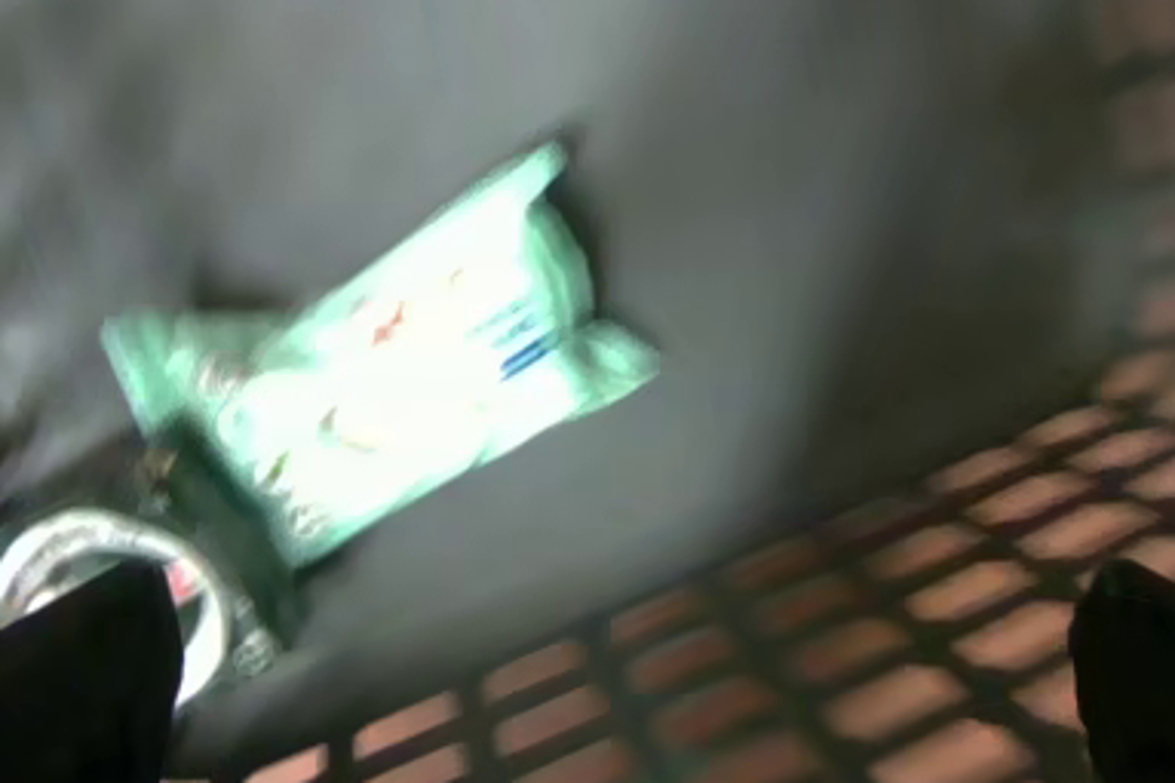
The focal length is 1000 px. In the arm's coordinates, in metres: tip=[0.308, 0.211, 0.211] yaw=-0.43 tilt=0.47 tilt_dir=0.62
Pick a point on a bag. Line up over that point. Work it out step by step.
Bag: pixel (348, 400)
Spot straight below the gripper: (448, 356)
Gap right in the picture ~ -0.026 m
Gap up in the picture ~ -0.010 m
Picture right, in the arm's axes = (cos(yaw), sin(yaw)) = (cos(-0.43), sin(-0.43)) = (0.909, -0.417)
Picture up, in the arm's axes = (-sin(yaw), cos(yaw)) = (0.417, 0.909)
Move = gap right * picture right + gap up * picture up = -0.026 * (0.909, -0.417) + (-0.010) * (0.417, 0.909) = (-0.028, 0.002) m
Goal = tip + move = (0.308, 0.211) + (-0.028, 0.002) = (0.280, 0.213) m
Length of the move = sqrt((-0.028)**2 + 0.002**2) = 0.028 m
Lined up already (within 0.02 m)? 0.028 >= 0.02, so no
